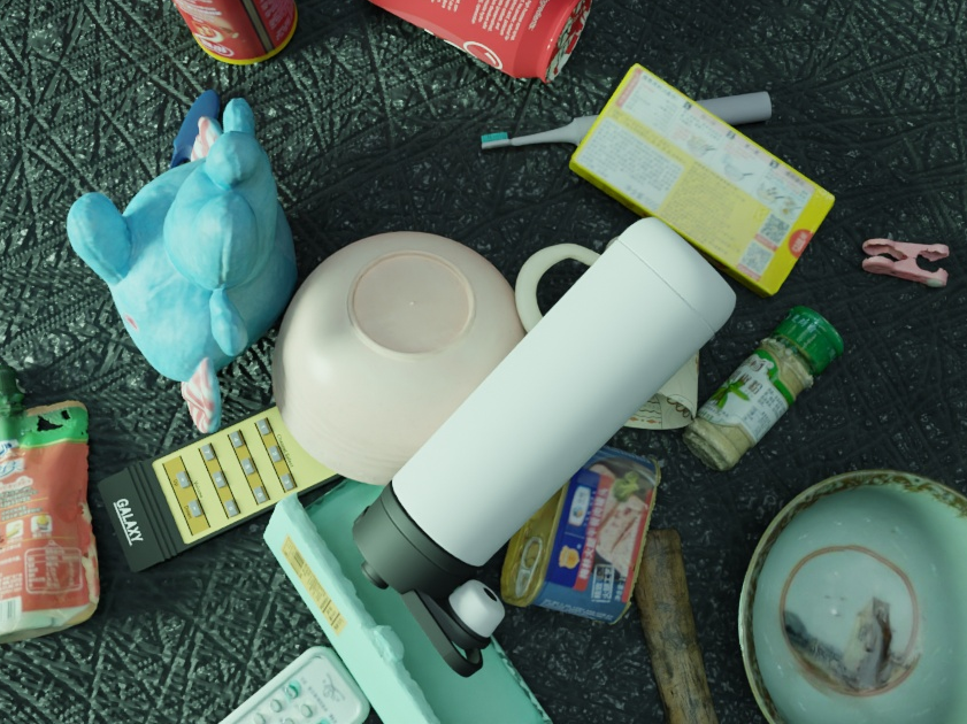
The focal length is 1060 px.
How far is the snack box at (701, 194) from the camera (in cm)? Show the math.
Edge pixels: (601, 111), (806, 248)
Physical size ≈ 15.3 cm
Apparent size = √((806 − 601)² + (248 − 111)²) = 247 px
Distance from the camera = focal length × physical size ÷ apparent size = 1060 × 15.3 ÷ 247 = 65.7 cm
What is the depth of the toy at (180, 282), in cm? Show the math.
Edge pixels: (68, 212), (220, 416)
Physical size ≈ 13.3 cm
Apparent size = √((220 − 68)² + (416 − 212)²) = 254 px
Distance from the camera = focal length × physical size ÷ apparent size = 1060 × 13.3 ÷ 254 = 55.5 cm
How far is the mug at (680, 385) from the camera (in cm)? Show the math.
Edge pixels: (528, 258), (692, 422)
Physical size ≈ 13.4 cm
Apparent size = √((692 − 528)² + (422 − 258)²) = 232 px
Distance from the camera = focal length × physical size ÷ apparent size = 1060 × 13.4 ÷ 232 = 61.2 cm
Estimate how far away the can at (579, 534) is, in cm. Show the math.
Edge pixels: (606, 445), (561, 612)
Physical size ≈ 9.7 cm
Apparent size = √((606 − 561)² + (612 − 445)²) = 173 px
Distance from the camera = focal length × physical size ÷ apparent size = 1060 × 9.7 ÷ 173 = 59.4 cm
